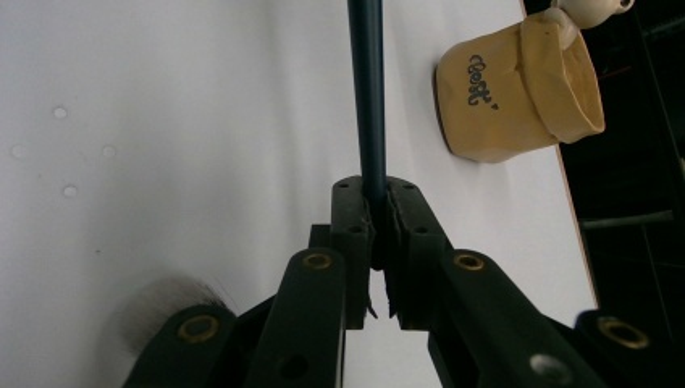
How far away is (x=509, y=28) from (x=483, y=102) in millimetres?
47

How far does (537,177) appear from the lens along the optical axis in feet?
1.09

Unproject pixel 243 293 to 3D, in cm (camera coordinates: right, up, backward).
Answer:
(-3.3, -3.4, -11.9)

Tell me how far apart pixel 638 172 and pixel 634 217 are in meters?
0.24

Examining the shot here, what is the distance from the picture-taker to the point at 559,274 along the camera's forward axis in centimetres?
31.7

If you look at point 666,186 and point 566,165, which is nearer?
point 666,186

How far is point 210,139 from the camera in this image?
12.4cm

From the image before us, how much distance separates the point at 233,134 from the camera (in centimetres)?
13.0

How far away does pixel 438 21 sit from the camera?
0.27 m

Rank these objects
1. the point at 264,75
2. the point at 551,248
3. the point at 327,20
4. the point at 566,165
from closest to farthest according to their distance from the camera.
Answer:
the point at 264,75, the point at 327,20, the point at 551,248, the point at 566,165

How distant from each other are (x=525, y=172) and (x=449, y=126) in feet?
0.45

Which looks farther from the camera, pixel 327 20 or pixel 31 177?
pixel 327 20

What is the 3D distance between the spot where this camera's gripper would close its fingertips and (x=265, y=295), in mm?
48

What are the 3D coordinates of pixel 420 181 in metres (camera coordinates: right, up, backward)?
(0.046, 0.007, -0.203)

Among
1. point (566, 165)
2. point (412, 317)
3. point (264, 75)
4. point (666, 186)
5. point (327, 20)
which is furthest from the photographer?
point (566, 165)

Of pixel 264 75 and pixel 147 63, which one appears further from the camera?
pixel 264 75

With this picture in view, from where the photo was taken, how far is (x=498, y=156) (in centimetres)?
23.1

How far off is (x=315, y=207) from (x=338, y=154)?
30 millimetres

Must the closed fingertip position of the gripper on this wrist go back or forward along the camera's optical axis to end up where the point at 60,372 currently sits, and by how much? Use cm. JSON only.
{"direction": "back", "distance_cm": 2.7}

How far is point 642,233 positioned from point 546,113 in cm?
152.2

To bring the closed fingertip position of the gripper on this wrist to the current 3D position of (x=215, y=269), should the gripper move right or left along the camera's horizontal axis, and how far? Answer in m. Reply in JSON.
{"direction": "left", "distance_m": 0.050}

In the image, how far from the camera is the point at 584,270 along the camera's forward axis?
36.3cm

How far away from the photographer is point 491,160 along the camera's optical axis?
24.2 centimetres

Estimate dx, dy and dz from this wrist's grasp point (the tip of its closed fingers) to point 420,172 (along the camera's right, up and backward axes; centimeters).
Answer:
(3.8, 1.9, -9.3)

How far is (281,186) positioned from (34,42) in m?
0.08

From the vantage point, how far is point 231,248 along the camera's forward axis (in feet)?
0.39

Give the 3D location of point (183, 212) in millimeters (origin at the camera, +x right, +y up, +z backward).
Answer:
(-51, -6, -112)
